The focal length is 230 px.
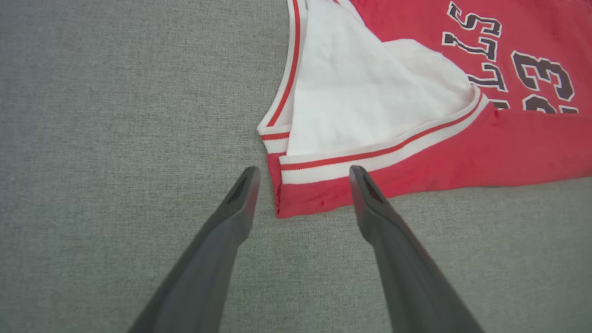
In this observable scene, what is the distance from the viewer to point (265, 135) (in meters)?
0.147

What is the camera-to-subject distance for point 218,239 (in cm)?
7.2

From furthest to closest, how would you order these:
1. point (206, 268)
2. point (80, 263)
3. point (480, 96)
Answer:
point (480, 96) > point (80, 263) > point (206, 268)

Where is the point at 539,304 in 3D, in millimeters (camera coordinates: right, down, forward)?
(195, 111, 174)

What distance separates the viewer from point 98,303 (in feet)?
0.407

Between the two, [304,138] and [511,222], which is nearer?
[304,138]

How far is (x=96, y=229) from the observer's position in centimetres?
12.8

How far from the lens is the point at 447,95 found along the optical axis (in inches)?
6.28

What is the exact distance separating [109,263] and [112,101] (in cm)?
9.6

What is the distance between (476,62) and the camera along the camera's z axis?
0.190 m

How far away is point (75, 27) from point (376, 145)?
21.7 centimetres

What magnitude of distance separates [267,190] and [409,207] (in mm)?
99

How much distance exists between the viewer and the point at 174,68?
0.483ft

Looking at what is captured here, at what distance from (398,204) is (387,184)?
21 millimetres

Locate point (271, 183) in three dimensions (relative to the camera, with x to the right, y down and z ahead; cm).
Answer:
(-1.6, 1.0, 14.7)

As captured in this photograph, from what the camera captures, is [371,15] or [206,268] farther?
[371,15]

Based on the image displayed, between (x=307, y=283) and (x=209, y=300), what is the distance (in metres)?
0.093

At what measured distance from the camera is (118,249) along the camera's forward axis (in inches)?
5.06

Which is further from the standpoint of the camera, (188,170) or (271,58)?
(271,58)

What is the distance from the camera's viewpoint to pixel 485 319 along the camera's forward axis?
164 mm

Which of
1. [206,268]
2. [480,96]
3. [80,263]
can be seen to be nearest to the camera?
[206,268]

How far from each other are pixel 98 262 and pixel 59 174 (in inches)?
2.20

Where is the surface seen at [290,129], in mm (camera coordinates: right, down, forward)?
(-3, -23, 143)
